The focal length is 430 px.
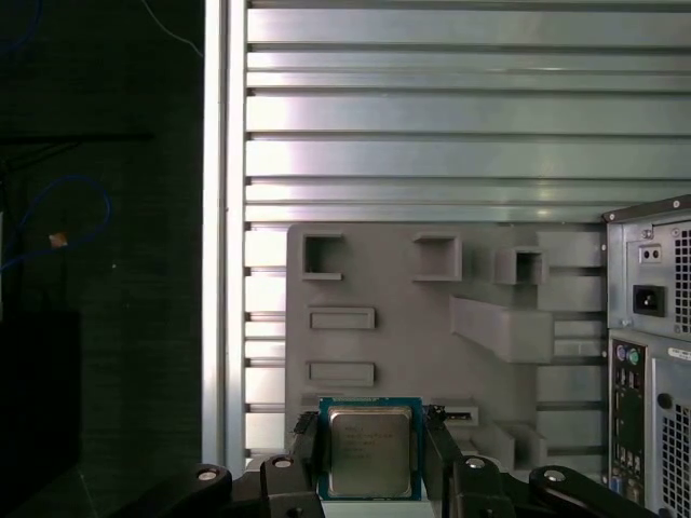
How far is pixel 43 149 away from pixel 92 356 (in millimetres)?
605

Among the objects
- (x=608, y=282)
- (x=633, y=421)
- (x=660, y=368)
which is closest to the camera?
(x=660, y=368)

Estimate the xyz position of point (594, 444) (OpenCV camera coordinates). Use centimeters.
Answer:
(22.3, 16.0, 37.6)

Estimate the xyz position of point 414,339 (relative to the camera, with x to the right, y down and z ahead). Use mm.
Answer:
(60, 64, 369)

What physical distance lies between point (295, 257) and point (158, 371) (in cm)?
102.3

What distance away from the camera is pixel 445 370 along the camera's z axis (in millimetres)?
369

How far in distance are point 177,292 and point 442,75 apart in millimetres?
1040

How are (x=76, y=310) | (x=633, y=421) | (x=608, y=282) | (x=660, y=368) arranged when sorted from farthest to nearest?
(x=76, y=310), (x=608, y=282), (x=633, y=421), (x=660, y=368)

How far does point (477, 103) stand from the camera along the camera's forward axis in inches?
14.99

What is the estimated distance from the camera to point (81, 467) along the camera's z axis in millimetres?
1211

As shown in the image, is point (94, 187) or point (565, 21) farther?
point (94, 187)

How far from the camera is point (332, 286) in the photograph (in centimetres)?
37.0

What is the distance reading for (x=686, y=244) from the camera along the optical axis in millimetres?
303

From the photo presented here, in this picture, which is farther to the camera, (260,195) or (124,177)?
(124,177)

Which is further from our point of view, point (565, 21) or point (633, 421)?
point (565, 21)

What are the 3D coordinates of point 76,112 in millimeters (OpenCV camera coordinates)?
(-778, -442, 1229)

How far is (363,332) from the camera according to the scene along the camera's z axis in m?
0.37

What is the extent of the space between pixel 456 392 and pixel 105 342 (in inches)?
45.50

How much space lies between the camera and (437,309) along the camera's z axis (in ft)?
1.21

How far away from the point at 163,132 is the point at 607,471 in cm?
126.7

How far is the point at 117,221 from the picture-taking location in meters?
1.22

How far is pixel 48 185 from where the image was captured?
122.2cm

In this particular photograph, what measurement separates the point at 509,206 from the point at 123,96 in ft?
4.05
